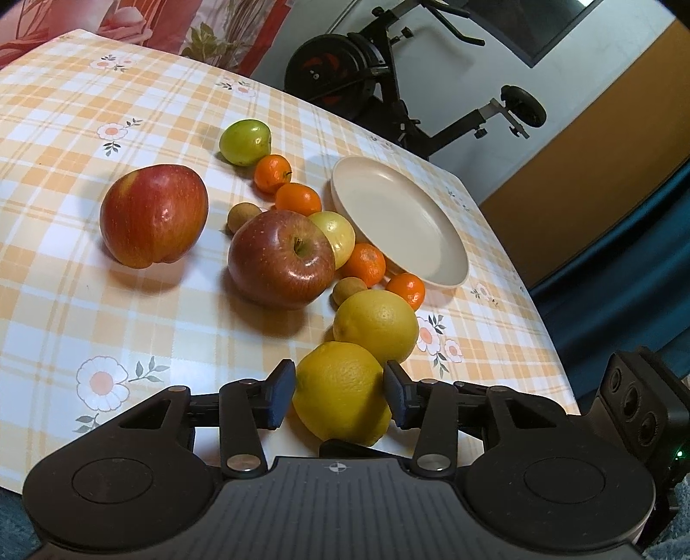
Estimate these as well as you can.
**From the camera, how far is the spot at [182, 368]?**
Approx. 6 inches

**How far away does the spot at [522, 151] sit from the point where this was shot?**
Approx. 46 inches

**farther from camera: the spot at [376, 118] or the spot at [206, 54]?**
The spot at [376, 118]

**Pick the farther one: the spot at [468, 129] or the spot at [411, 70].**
The spot at [411, 70]

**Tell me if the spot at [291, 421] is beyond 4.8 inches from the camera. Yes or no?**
Yes

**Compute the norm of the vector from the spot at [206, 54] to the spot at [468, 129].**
Approx. 37 inches

